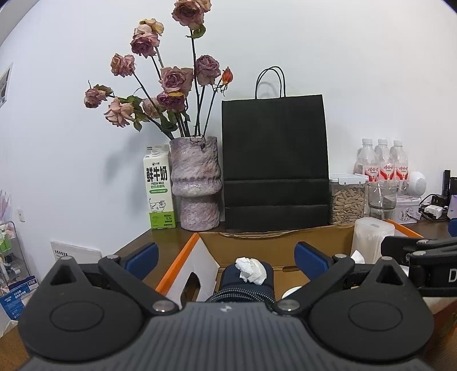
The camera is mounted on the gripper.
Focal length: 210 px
Prompt: Which item is narrower across in real life, the white tissue wad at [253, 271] or the milk carton at [157, 171]?
Response: The white tissue wad.

Prompt: Does moving the milk carton at [157, 171] to where the white tissue wad is mean moving it farther from the camera or closer to the camera?
Response: Closer.

Prompt: Give the horizontal direction the milk carton at [157, 171] has to move in to be centred in the image.
Response: Right.

Prompt: What is the depth of the white tissue wad relative to the black bag at [275, 155], as seen from the camera: farther or closer?
Response: Closer.

Prompt: Using the black bag at [275, 155] as the anchor, say whether the milk carton at [157, 171] is right or left of it in the image.
Response: Left.

Prompt: which direction does the milk carton at [157, 171] need to be dragged to reach the white tissue wad, right or left?
Response: Right.

Prompt: Looking from the white tissue wad in the image, is the black bag at [275, 155] up or down?
Response: Up.

